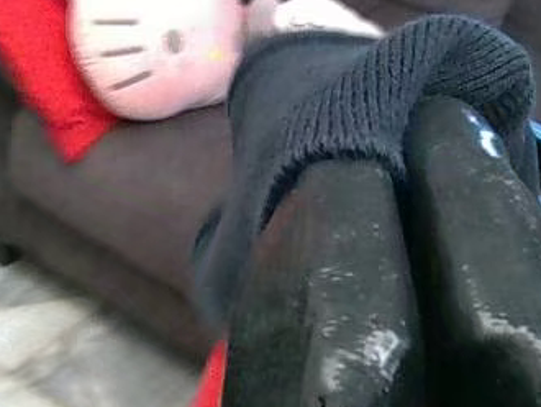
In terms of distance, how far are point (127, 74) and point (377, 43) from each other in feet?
3.21

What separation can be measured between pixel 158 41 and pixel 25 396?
0.61m

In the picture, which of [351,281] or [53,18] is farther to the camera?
[53,18]

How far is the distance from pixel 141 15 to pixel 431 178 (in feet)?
3.34

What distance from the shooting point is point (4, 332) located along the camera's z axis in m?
1.22

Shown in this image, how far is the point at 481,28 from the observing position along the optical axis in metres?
0.10

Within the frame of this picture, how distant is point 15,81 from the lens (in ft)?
3.47

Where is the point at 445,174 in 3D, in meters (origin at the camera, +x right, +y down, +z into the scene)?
(0.018, -0.003, 0.070)

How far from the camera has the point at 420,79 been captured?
0.279 ft

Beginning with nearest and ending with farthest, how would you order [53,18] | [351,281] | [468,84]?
[351,281] → [468,84] → [53,18]

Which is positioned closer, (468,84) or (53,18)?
(468,84)

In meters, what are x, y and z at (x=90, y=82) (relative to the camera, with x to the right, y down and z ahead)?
(-0.279, -0.188, 1.026)

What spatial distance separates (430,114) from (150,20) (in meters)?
1.01

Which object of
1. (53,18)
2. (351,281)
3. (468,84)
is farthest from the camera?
(53,18)

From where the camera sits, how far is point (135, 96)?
1.03 meters

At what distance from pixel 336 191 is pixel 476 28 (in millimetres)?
47

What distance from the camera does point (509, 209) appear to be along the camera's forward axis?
64 millimetres

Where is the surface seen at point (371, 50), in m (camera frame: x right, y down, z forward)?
(0.013, -0.020, 0.085)

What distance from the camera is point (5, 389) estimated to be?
1.12 m

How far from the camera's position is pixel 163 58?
104.3cm

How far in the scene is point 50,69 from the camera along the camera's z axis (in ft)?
3.42
